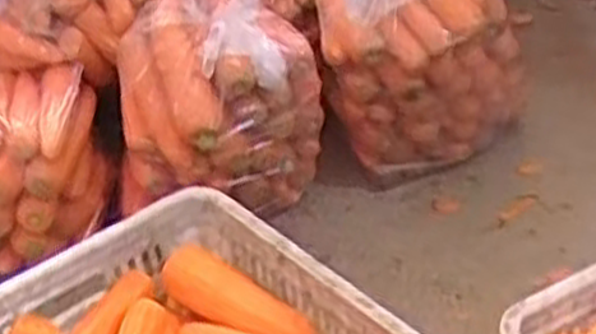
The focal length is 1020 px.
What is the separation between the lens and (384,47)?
54.53 inches

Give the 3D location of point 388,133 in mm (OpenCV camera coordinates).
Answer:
(126, -47, 1418)

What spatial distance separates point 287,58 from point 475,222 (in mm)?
367

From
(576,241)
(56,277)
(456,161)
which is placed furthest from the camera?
(456,161)

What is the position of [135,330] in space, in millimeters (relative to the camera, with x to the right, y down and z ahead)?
(-150, 151, 947)

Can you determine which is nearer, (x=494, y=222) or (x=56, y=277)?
(x=56, y=277)

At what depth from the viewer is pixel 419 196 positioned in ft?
4.871

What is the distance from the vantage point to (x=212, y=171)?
1348 mm

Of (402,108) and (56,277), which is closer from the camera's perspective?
(56,277)

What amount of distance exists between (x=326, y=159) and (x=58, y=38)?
438 millimetres

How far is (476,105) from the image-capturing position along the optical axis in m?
1.534

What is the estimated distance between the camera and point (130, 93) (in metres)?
1.374

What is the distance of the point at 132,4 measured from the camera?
4.884ft

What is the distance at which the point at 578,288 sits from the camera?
87.0cm

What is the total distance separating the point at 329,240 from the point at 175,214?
0.383 metres

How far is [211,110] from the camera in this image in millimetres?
1300

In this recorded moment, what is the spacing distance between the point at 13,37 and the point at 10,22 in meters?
0.065

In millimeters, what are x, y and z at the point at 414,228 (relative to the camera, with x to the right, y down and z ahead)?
(161, 86, 1411)

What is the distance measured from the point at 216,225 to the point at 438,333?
34.2cm

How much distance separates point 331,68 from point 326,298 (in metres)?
0.529

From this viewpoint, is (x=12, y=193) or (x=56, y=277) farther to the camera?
(x=12, y=193)

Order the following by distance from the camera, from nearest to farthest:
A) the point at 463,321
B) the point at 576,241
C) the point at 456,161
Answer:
the point at 463,321
the point at 576,241
the point at 456,161

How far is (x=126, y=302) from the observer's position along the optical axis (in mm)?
975
